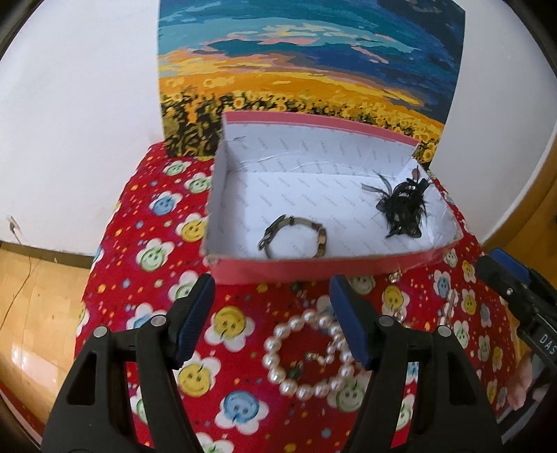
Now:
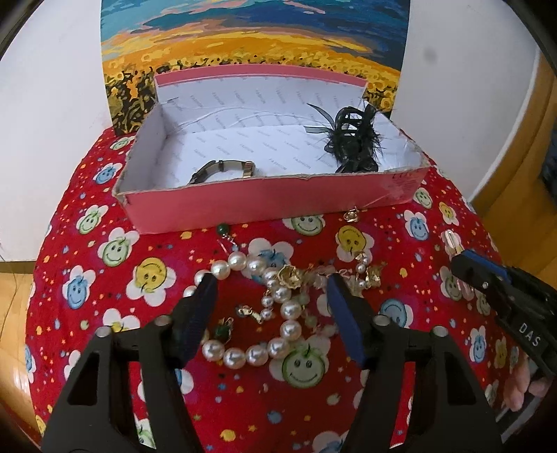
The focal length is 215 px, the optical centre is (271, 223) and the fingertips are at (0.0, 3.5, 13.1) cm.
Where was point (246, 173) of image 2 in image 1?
[321, 241]
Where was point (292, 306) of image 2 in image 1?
[348, 353]
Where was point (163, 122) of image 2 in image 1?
[226, 159]
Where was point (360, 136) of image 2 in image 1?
[411, 205]
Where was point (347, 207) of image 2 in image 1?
[393, 271]
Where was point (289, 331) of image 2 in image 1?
[346, 372]
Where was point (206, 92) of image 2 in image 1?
[273, 136]
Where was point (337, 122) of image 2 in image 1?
[395, 192]
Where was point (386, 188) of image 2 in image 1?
[426, 258]
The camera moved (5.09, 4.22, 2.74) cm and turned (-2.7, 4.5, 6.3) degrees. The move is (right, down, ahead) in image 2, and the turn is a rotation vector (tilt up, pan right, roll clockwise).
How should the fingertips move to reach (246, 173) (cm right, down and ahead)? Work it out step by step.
In image 1: (321, 241)
Lens distortion: small
With the camera's turn undone = (321, 241) rotated by (2.7, -4.5, -6.3) degrees = (305, 226)
Disparity in x = 305 - 246 = 59 px
Pixels from centre = 305 - 271 = 34 px
Depth = (focal length * move right - pixels from centre * move ahead) / disparity = (215 * 5.09 - 34 * 2.74) / 59 = (1094.35 - 93.16) / 59 = 1001.19 / 59 = 17.0 cm
Right of the camera = (x - centre x) * depth / focal length = (246 - 271) * 17.0 / 215 = -2.0 cm
Down from the camera = (y - centre y) * depth / focal length = (173 - 223) * 17.0 / 215 = -4.0 cm
From the fingertips = (right, down, depth) - fingertips = (-2.0, -4.0, 17.0) - (0.0, 3.5, 13.1) = (-2.0, -7.5, 3.9) cm
Would the fingertips close on that exact spot? no
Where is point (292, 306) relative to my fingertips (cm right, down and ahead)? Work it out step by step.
In image 1: (348, 353)
Lens distortion: too large to triangulate
Depth by eye ~ 12.8 cm
Right of the camera ~ 1.3 cm
Down from the camera ~ 5.2 cm
From the fingertips = (right, down, depth) - fingertips = (1.3, 5.2, 12.8) - (0.0, 3.5, 13.1) = (1.3, 1.7, -0.3) cm
Would the fingertips close on that exact spot? maybe
